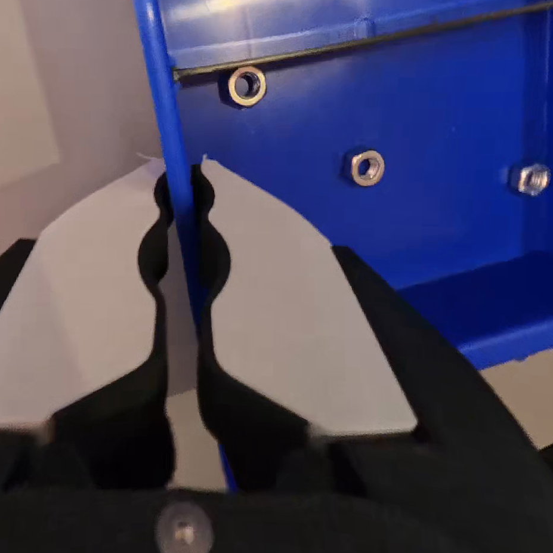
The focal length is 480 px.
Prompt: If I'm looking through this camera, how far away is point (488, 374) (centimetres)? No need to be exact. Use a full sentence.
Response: The distance from the camera to point (488, 374) is 32 centimetres.

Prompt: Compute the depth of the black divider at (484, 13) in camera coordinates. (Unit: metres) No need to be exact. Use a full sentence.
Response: The z-distance from the camera to the black divider at (484, 13) is 0.21 metres.

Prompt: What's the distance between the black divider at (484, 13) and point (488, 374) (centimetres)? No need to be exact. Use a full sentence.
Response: A string stretched from the black divider at (484, 13) to point (488, 374) would measure 20 centimetres.

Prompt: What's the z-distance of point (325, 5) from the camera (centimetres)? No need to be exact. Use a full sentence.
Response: The camera is separated from point (325, 5) by 19 centimetres.

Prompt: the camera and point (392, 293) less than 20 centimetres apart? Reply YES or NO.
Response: YES

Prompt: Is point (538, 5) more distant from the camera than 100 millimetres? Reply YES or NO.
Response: YES

